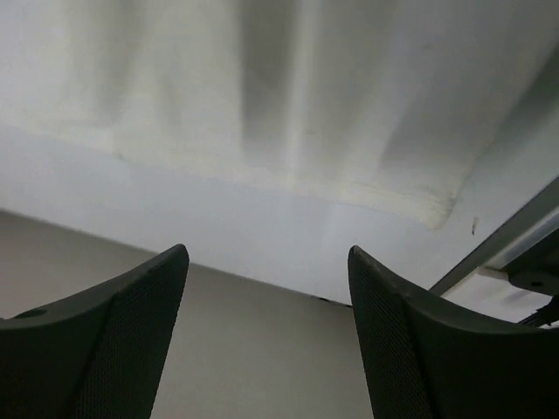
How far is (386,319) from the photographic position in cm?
9.6

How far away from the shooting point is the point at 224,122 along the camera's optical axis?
0.185 meters

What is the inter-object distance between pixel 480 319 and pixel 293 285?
0.862 ft

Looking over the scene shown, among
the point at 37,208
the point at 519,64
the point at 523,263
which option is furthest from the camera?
the point at 37,208

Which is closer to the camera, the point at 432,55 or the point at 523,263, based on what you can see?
the point at 432,55

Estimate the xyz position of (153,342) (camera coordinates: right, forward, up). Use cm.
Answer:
(-4.1, 11.1, -4.2)

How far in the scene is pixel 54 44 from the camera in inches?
6.73

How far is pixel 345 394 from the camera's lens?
345 mm

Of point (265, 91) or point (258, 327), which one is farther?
point (258, 327)

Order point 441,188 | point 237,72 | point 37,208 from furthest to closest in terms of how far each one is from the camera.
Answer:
point 37,208 → point 441,188 → point 237,72

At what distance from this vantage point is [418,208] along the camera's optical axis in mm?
198

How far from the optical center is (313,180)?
20.2 cm

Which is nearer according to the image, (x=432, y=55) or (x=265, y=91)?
(x=432, y=55)

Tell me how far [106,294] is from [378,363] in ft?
0.264

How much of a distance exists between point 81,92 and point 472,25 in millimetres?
196

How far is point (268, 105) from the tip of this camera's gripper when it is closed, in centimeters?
7.1

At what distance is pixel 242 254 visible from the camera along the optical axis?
308 millimetres

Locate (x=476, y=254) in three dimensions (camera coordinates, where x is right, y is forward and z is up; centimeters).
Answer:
(12.4, 21.5, -2.6)

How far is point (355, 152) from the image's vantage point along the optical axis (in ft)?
0.581

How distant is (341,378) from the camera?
353mm

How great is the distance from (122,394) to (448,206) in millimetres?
176

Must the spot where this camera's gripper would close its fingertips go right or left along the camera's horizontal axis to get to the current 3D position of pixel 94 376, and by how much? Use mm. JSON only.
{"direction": "left", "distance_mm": 36}

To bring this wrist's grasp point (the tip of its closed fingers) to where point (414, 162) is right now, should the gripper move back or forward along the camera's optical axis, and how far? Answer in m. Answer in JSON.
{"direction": "forward", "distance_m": 0.023}

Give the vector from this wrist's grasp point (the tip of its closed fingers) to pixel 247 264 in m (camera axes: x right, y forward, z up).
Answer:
(-0.024, 0.173, -0.032)

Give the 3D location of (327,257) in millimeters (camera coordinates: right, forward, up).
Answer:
(38, 272, -36)

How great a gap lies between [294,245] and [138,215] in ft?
0.463
